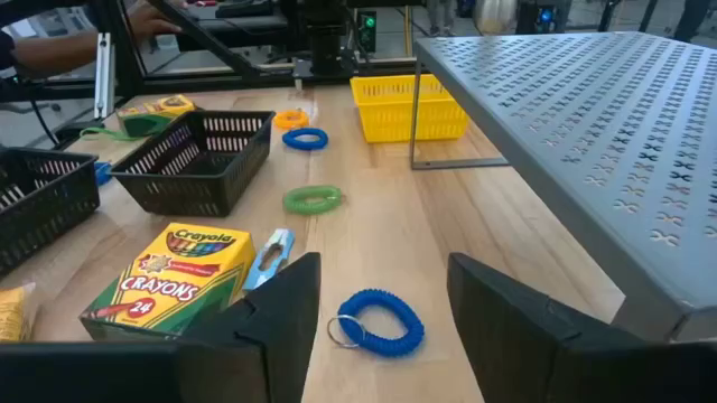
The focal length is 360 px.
Prompt: If the black slotted basket at (x=48, y=186) were pushed a little toward the right edge of the frame, would it get farther from the centre?
Response: No

Prompt: From the camera's own point of view, is the yellow Crayola crayon box at (x=180, y=281) toward its left or right?
Response: Left

